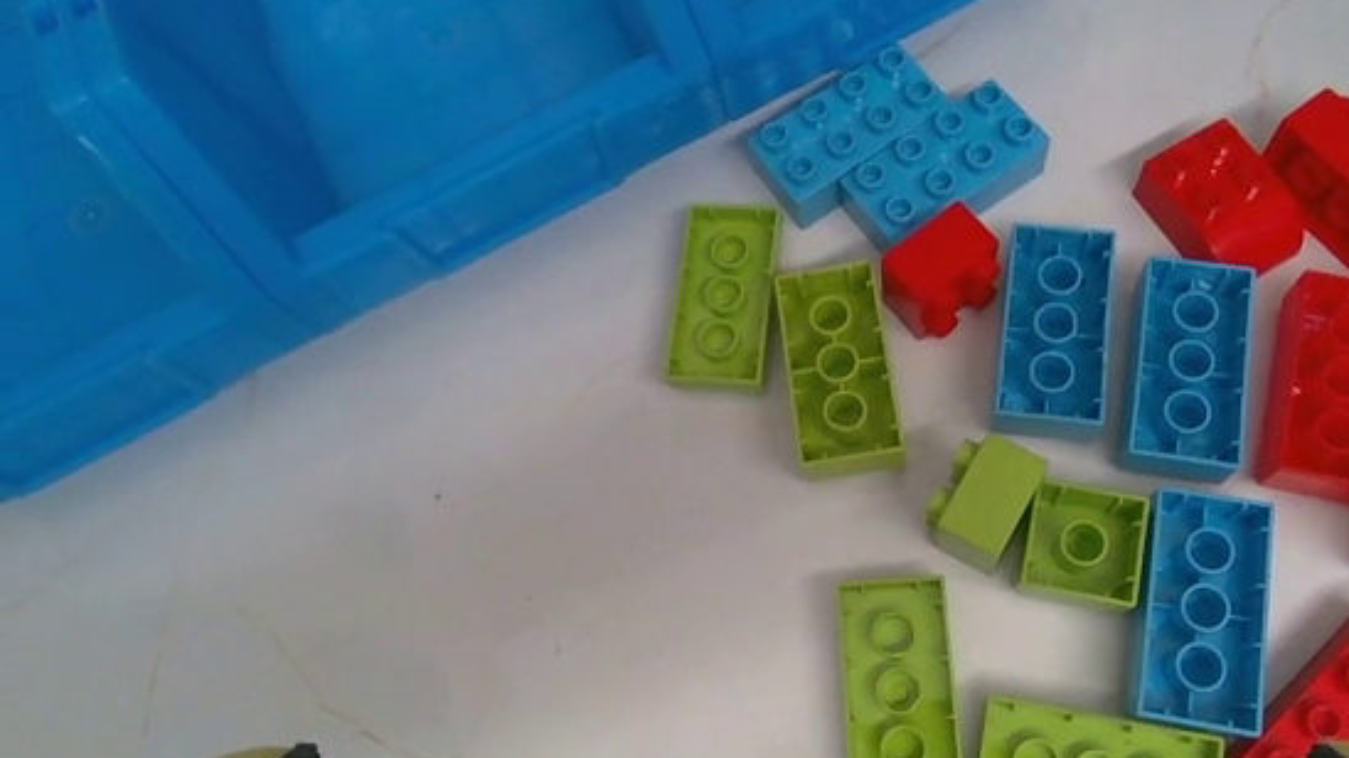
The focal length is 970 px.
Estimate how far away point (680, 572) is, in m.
0.305
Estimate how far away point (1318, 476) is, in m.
0.269
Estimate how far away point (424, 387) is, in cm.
33.5
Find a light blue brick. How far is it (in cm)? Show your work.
Location: (1202, 606)
Opposite edges: (1194, 726), (1210, 496)
Size in pixels = √((1210 − 1194)² + (726 − 496)²) = 231 px
Real size ≈ 6.4 cm
Distance from the camera = focal length × real size / size in pixels = 970 × 6.4 / 231 = 26.9 cm
